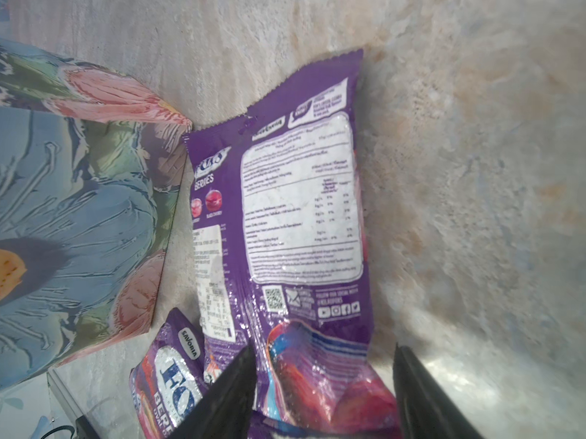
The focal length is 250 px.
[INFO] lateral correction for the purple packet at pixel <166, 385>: Left
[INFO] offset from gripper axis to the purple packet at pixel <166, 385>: Left: 5 inches and down: 4 inches
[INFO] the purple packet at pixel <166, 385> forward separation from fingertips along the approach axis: 2 inches
